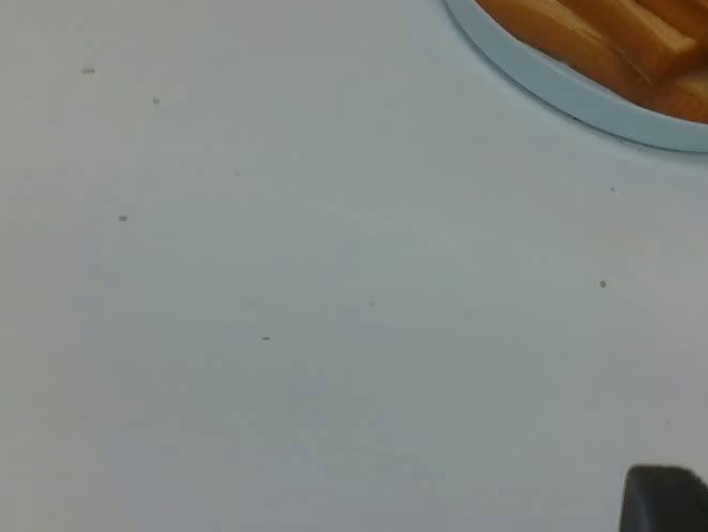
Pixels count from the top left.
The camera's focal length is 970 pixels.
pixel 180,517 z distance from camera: 22 cm
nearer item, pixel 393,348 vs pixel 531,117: pixel 393,348
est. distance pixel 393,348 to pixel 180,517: 8 cm
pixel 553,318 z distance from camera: 30 cm
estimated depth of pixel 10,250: 26 cm
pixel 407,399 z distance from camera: 26 cm
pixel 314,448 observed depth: 24 cm
